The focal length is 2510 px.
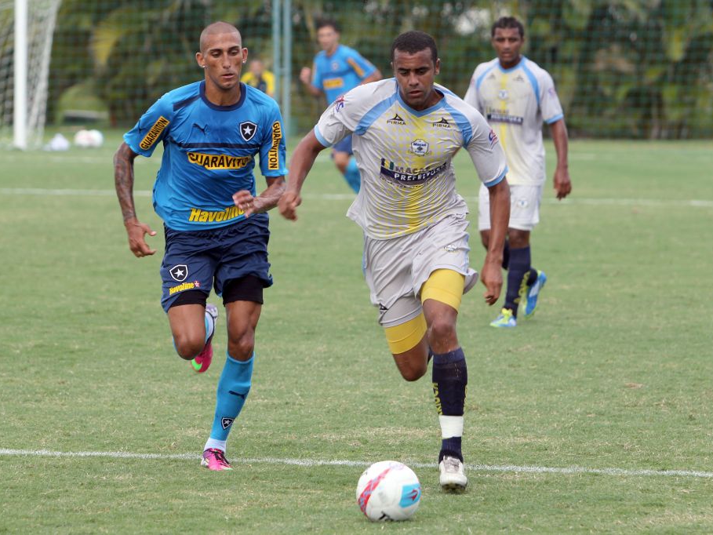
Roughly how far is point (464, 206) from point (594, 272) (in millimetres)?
11586

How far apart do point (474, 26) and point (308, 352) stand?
138ft

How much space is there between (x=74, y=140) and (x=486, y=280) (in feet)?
154

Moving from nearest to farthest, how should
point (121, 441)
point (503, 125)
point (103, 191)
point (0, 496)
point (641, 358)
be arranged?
point (0, 496) → point (121, 441) → point (641, 358) → point (503, 125) → point (103, 191)

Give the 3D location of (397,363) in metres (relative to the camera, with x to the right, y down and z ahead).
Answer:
(0.20, 0.48, 12.48)

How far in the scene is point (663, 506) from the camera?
1014 centimetres

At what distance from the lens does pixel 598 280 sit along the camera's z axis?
22.9 meters

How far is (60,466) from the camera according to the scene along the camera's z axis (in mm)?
11324

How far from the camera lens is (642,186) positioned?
3955cm

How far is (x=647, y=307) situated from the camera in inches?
799

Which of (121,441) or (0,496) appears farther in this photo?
(121,441)

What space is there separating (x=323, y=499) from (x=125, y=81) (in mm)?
51399

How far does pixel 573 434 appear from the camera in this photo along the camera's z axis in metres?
12.6

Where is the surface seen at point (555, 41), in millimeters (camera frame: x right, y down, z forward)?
(4603, -5210, 58015)

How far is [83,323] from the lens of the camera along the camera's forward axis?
61.5 feet

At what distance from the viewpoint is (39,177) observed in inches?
1589

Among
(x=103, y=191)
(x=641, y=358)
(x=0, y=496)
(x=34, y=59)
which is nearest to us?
(x=0, y=496)

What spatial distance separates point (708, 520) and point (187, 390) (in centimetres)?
545

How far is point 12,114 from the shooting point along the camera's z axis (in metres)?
56.0

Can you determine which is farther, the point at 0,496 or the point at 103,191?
the point at 103,191

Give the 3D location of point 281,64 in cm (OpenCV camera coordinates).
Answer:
(-170, -464, 5740)

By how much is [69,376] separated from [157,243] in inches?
459

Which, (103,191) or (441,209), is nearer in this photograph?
(441,209)
